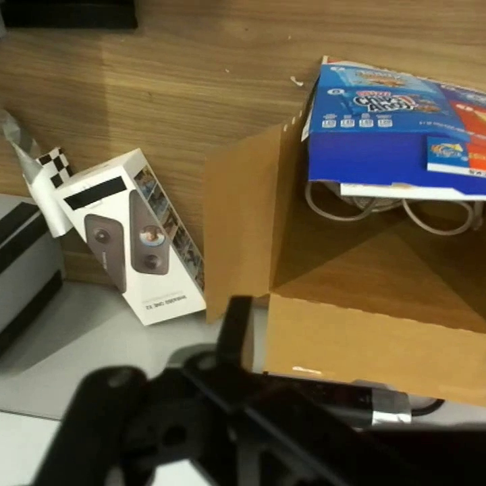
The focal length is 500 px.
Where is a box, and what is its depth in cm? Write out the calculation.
Location: (113, 200)
Edges: (93, 167), (181, 315)
Size in pixels = √((181 - 93)² + (315 - 167)²) = 172 px
Real size ≈ 23.4 cm
Depth = focal length · real size / size in pixels = 500 · 23.4 / 172 = 68.0 cm
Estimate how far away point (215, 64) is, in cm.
58.0
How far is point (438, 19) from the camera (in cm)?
53.0
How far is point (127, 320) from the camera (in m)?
0.74
